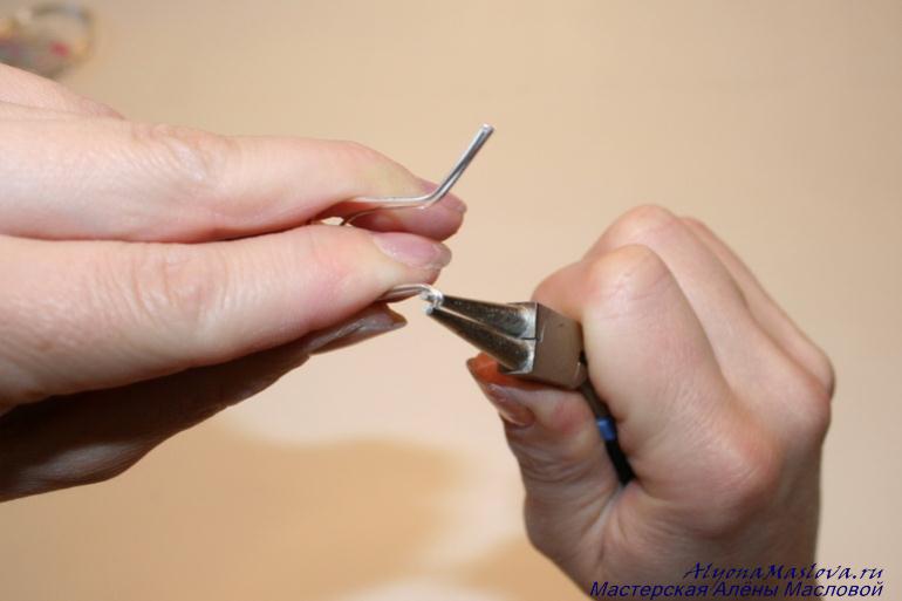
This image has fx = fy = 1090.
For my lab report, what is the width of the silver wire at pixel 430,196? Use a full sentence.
The silver wire at pixel 430,196 measures 2 mm across.
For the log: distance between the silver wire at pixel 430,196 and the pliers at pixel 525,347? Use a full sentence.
Between the silver wire at pixel 430,196 and the pliers at pixel 525,347, the distance is 33 mm.
